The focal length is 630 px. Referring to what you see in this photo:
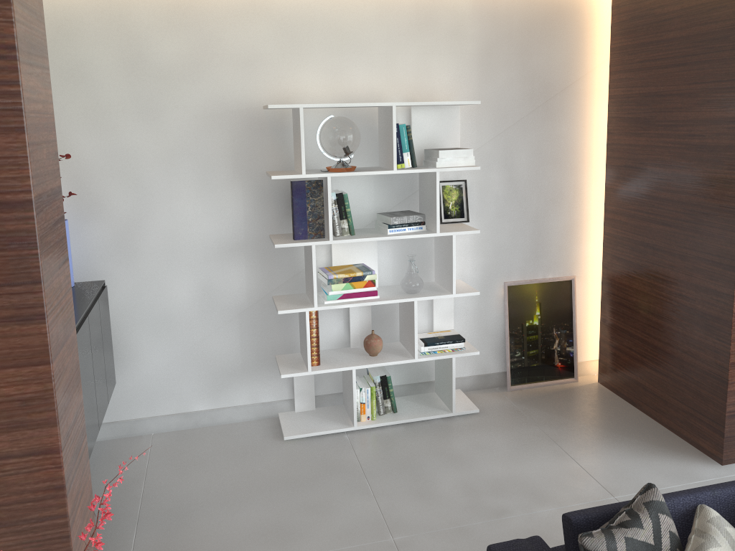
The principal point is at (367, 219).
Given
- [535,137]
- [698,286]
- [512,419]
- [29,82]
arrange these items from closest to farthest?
[29,82]
[698,286]
[512,419]
[535,137]

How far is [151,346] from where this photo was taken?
3529 millimetres

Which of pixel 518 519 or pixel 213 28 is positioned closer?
pixel 518 519

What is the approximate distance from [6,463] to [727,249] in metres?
3.19

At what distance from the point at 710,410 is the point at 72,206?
3.43 meters

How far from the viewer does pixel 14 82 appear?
536mm

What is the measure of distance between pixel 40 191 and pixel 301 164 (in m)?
2.73

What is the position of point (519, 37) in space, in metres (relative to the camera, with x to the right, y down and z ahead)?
(0.90, -1.08, 3.78)

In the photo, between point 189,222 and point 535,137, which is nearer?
point 189,222

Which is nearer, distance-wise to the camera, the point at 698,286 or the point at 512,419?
the point at 698,286

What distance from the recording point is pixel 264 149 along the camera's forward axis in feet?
11.5

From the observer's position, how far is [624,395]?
3868 mm

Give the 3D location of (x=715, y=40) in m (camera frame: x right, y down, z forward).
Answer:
(1.65, -0.85, 3.02)

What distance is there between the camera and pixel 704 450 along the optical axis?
3.25 meters

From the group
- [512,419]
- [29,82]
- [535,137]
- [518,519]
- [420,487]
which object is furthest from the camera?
[535,137]

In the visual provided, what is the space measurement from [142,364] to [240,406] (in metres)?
0.61

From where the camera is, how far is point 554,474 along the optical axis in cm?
310

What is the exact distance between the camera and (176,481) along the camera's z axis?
3.11m

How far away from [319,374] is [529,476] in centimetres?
133

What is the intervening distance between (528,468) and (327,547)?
3.64 feet

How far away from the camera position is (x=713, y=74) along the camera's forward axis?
304 centimetres

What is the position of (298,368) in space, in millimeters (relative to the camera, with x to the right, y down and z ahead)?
(-378, 824, 3495)

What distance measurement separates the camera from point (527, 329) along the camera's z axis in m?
4.05
